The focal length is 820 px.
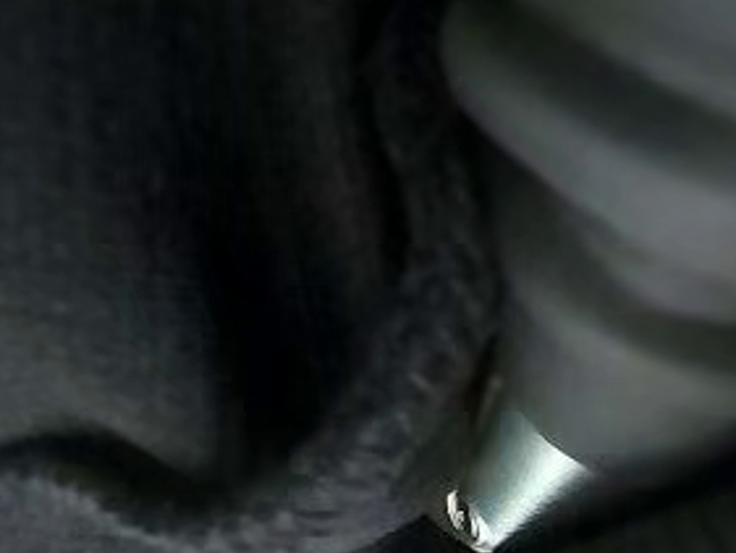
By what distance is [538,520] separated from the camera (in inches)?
3.01

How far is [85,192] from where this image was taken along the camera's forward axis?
0.067 m

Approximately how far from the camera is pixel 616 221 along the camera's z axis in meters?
0.061

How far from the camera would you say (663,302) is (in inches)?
2.46

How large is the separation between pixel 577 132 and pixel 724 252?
1.3cm

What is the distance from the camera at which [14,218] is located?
0.065 metres

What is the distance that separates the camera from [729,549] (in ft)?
0.215

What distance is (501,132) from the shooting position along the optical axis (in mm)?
65

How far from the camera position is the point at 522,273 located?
67 millimetres

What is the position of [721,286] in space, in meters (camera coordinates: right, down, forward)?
(0.025, 0.001, 0.060)

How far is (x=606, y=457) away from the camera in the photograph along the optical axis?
7.1 centimetres

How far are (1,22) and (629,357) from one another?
5.4cm

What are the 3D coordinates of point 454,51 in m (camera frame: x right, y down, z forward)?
(0.006, -0.017, 0.067)

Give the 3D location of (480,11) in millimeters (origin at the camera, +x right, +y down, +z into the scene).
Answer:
(8, -19, 66)
